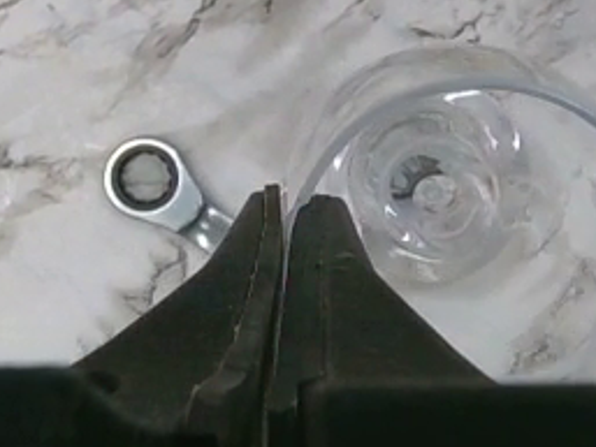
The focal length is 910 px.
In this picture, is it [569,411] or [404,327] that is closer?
[569,411]

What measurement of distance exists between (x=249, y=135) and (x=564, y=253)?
0.14 meters

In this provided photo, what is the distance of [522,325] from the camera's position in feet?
1.25

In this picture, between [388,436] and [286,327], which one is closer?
[388,436]

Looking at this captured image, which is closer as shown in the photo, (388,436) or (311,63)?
(388,436)

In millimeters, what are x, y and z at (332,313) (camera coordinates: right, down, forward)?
(4, 9, 94)

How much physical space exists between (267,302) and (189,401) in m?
0.03

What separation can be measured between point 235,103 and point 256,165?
2.7 cm

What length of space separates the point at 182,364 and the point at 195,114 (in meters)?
0.29

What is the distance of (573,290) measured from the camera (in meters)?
0.38

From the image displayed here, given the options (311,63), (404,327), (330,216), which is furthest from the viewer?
(311,63)

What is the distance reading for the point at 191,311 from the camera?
0.10m

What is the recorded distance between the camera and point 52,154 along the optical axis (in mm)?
364

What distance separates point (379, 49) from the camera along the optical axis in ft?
1.20

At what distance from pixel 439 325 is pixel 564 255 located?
60mm

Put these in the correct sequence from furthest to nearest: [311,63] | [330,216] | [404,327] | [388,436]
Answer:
[311,63]
[330,216]
[404,327]
[388,436]

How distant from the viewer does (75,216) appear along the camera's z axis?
36.7cm

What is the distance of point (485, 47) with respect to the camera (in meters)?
0.37

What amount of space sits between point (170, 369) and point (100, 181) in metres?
0.29

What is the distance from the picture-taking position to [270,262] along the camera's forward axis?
11.2 centimetres

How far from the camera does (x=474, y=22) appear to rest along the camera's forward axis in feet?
1.20

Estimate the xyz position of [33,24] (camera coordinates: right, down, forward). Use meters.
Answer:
(-0.105, -0.079, 0.359)

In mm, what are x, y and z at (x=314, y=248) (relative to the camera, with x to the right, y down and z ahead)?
(2, 3, 116)
